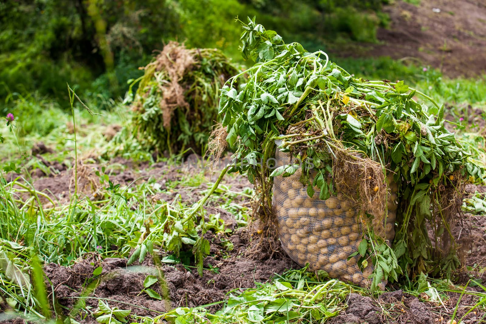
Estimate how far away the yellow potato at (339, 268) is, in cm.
209.6
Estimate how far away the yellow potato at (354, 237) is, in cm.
209.4
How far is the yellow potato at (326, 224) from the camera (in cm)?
208.0
